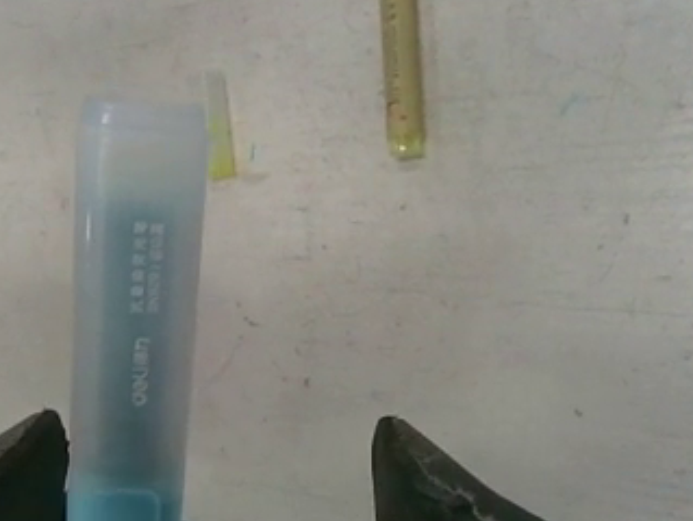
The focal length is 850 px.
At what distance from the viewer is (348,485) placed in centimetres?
29.8

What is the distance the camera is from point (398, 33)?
0.282 meters

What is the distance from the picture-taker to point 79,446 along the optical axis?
0.161 metres

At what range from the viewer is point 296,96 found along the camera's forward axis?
0.312m

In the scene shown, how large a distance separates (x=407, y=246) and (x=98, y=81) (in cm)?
16.1

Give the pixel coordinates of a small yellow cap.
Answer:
(224,126)

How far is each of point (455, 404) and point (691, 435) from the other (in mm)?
70

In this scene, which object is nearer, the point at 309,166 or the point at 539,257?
the point at 539,257

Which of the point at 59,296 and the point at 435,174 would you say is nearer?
the point at 435,174

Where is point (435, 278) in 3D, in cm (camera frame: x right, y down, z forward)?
(2.8, 0.6, 28.5)

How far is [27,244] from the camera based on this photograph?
0.382m

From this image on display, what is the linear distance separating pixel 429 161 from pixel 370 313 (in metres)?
0.054

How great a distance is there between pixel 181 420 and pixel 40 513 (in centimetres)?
4.2

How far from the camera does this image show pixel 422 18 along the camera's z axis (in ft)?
0.949

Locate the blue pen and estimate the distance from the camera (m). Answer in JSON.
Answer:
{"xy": [137, 311], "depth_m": 0.155}

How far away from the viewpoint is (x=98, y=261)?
0.153 m

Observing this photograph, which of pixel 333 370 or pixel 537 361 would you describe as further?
pixel 333 370

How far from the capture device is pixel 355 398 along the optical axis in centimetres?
29.8

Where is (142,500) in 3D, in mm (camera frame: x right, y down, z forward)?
(-41, 48, 163)
